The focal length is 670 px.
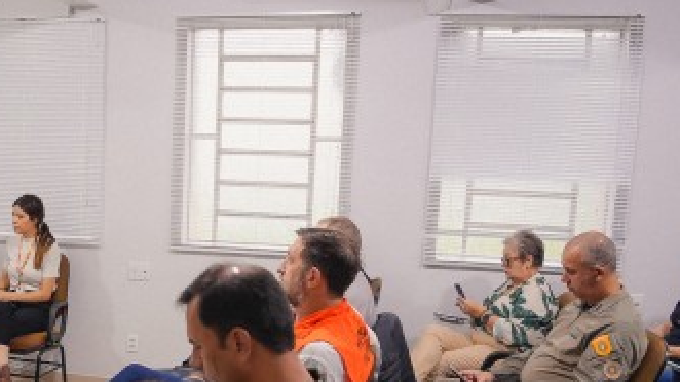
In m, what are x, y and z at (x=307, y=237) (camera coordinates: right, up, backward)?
(-0.12, -0.14, -2.12)

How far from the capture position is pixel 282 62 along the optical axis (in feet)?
13.9

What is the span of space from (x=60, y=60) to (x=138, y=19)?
60cm

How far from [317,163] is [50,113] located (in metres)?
1.81

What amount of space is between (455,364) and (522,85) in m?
1.68

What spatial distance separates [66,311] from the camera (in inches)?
157

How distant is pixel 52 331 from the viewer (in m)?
3.66

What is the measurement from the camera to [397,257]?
4.26m

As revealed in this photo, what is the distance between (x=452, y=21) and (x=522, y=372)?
7.11 feet

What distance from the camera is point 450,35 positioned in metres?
4.25

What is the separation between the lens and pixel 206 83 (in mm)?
4233

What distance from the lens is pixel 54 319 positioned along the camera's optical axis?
366 centimetres

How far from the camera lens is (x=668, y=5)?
14.1 feet

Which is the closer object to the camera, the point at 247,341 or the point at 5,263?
the point at 247,341

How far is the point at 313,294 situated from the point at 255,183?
7.39ft

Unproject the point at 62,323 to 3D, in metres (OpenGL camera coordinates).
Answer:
(-1.70, -0.81, -3.80)

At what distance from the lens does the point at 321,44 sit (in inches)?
167

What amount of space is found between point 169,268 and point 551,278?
2281mm

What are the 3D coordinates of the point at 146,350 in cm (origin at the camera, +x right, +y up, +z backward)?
(-128, -106, -423)

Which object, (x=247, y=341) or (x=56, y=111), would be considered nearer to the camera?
(x=247, y=341)

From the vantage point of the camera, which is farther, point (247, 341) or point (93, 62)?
point (93, 62)
